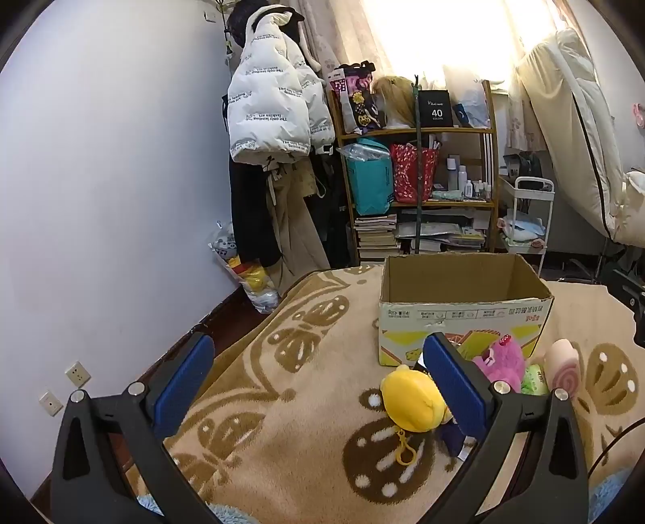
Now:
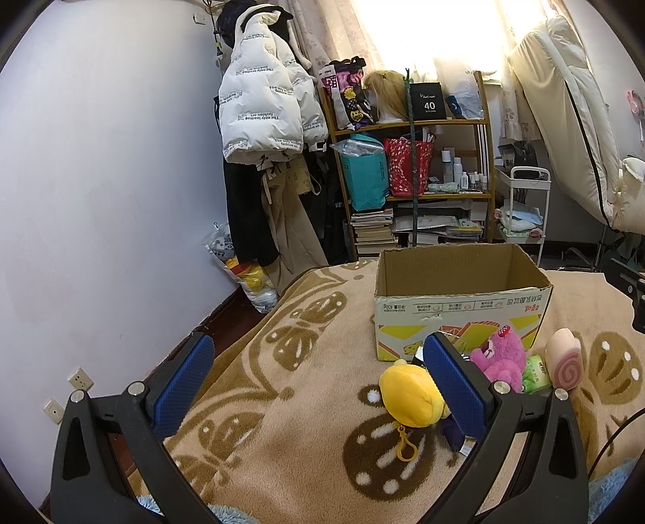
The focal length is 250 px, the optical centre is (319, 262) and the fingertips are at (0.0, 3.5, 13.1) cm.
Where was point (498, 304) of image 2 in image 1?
[500, 314]
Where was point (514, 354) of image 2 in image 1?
[514, 362]
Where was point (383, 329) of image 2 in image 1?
[387, 334]
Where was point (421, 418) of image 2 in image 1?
[421, 422]
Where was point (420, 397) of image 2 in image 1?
[422, 402]
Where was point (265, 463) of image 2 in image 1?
[265, 464]
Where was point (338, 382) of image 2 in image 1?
[340, 386]
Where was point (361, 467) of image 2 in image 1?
[361, 470]
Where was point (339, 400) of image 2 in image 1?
[340, 404]
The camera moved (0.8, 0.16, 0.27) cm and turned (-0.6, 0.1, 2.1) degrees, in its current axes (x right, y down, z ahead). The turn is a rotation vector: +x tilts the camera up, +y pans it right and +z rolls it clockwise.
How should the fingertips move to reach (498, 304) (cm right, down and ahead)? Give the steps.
In image 1: (500, 314)
Lens distortion: too large to triangulate
Estimated depth ≈ 23.4 cm
Right of the camera ≈ 21.1 cm
Down from the camera ≈ 4.9 cm
Offset = (right, down, depth) − fingertips = (21.1, 4.9, 23.4) − (0.0, 3.5, 13.1) = (21.1, 1.4, 10.3) cm
If I closed now, would that point be between the fingertips? no
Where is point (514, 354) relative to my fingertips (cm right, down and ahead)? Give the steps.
In image 1: (514, 362)
Lens distortion: too large to triangulate
Estimated depth ≈ 19.9 cm
Right of the camera ≈ 21.7 cm
Down from the camera ≈ 10.1 cm
Offset = (right, down, depth) − fingertips = (21.7, 10.1, 19.9) − (0.0, 3.5, 13.1) = (21.7, 6.6, 6.8) cm
If I closed now, would that point be between the fingertips? no
